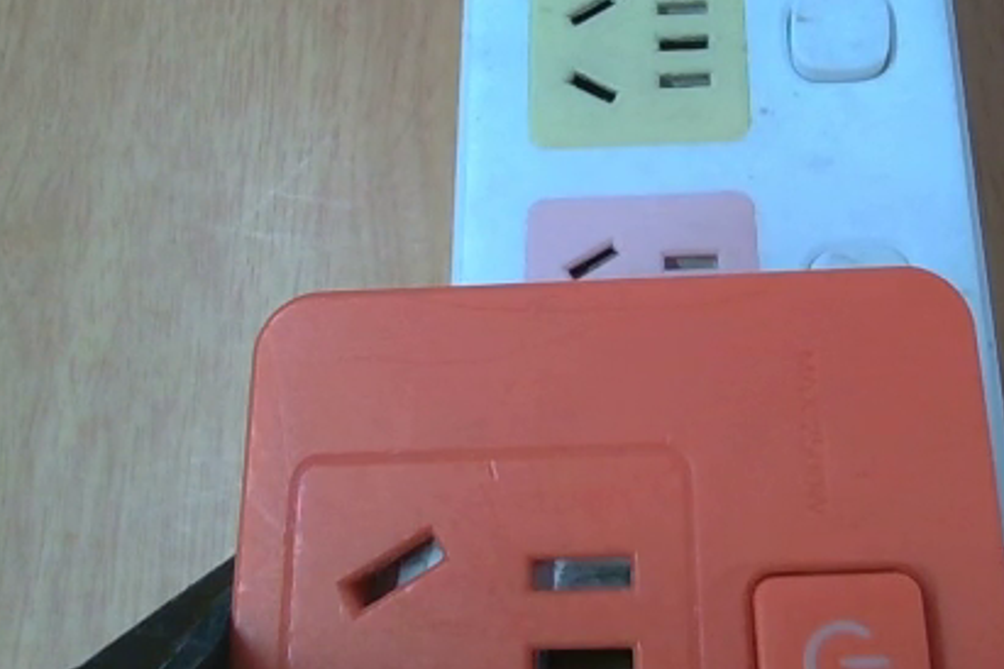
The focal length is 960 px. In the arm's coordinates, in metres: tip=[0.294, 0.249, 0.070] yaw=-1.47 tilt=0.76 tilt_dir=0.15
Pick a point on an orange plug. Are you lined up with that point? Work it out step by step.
Orange plug: at (621, 562)
Going straight down, the gripper lands at: (624, 592)
Gap right in the picture ≈ 0.001 m
Gap up in the picture ≈ 0.002 m
Picture right, in the arm's axes = (cos(yaw), sin(yaw)) = (cos(-1.47), sin(-1.47)) = (0.101, -0.995)
Picture up, in the arm's axes = (-sin(yaw), cos(yaw)) = (0.995, 0.101)
Move = gap right × picture right + gap up × picture up = 0.001 × (0.101, -0.995) + 0.002 × (0.995, 0.101) = (0.002, -0.001) m
Goal = tip + move = (0.294, 0.249) + (0.002, -0.001) = (0.296, 0.248) m
Length of the move = √(0.002² + (-0.001)²) = 0.002 m
Lined up (within 0.02 m)? 0.002 < 0.02, so yes
